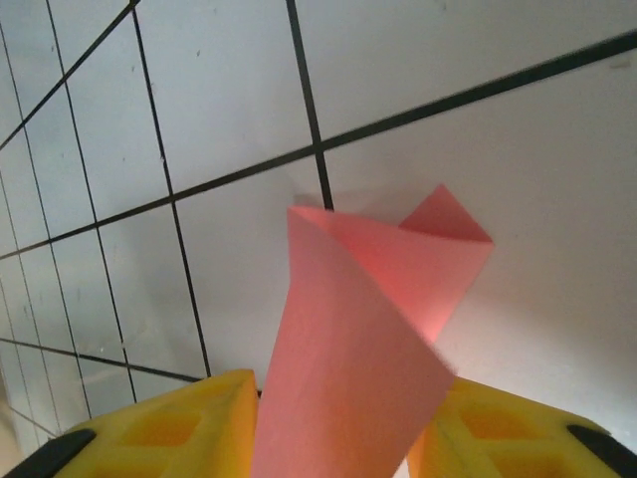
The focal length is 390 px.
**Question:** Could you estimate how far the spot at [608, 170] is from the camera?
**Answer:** approx. 90 millimetres

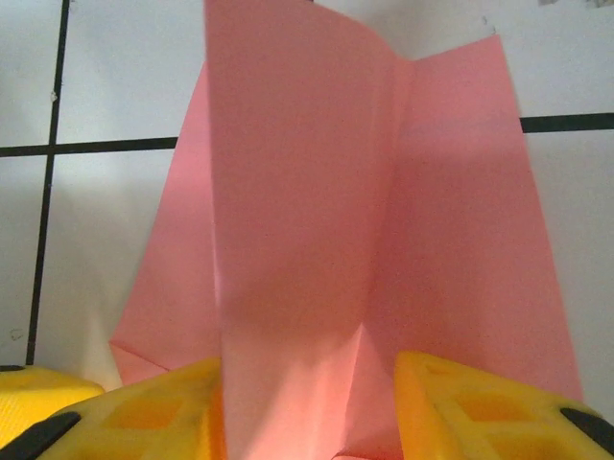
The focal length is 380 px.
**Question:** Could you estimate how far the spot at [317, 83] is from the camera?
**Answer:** approx. 87 millimetres

